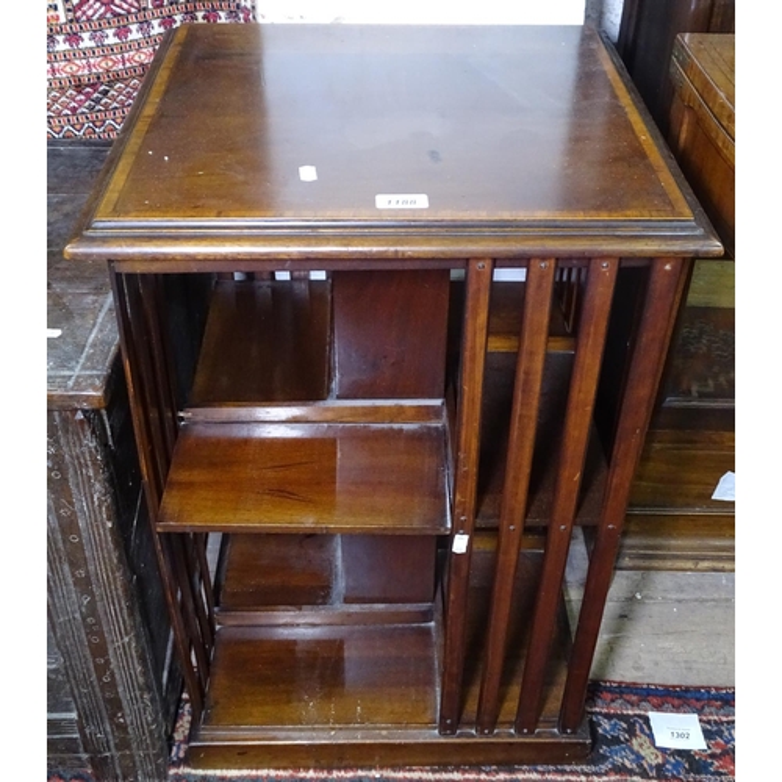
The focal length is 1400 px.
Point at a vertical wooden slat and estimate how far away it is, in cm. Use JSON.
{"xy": [515, 479], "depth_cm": 162.7}
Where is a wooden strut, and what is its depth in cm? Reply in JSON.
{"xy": [463, 488], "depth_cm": 163.0}
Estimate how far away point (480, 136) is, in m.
1.58
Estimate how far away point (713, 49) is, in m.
1.71
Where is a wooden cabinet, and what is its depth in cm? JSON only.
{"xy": [387, 376], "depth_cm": 175.4}
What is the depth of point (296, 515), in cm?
166.3
